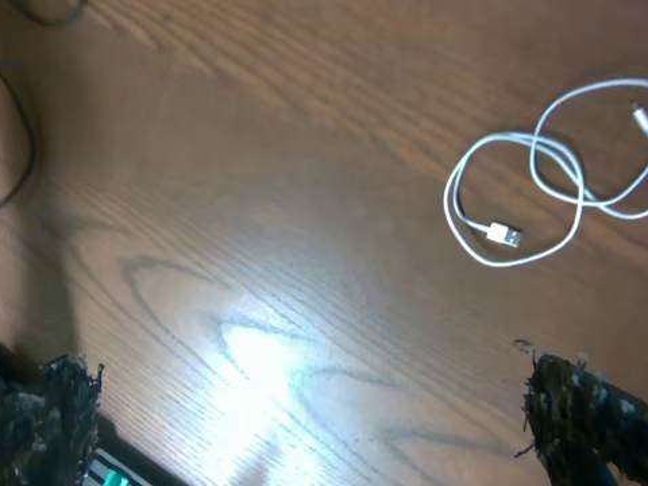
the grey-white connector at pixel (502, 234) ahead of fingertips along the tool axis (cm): 27
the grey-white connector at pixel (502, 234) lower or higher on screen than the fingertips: higher
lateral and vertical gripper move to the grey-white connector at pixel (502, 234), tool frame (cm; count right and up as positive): +17, -8
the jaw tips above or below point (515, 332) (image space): below
